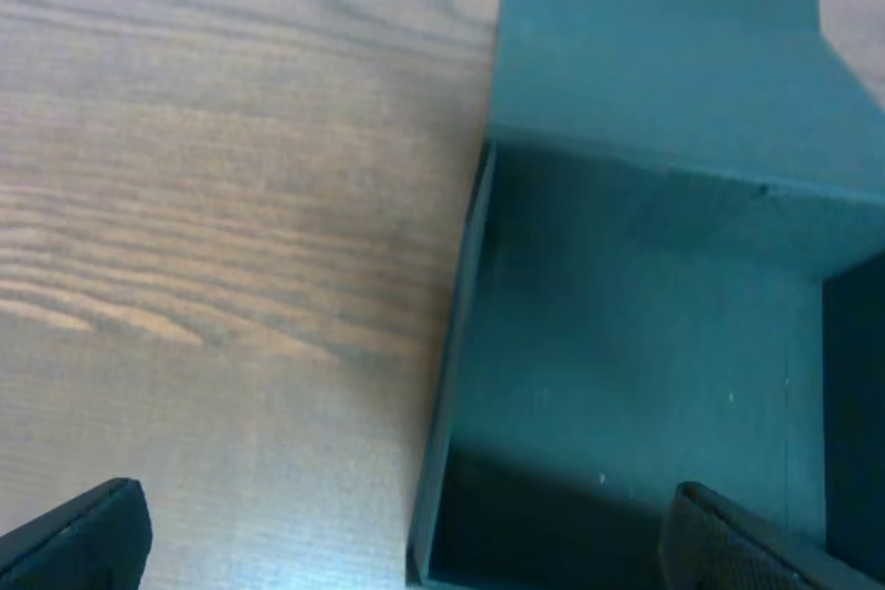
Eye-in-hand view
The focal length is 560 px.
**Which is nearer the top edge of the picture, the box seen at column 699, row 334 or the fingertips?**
the box seen at column 699, row 334

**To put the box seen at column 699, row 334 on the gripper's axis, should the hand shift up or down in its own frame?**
down

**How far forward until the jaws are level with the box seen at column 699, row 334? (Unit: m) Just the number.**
0.190

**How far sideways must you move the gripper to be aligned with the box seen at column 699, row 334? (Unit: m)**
right 0.158

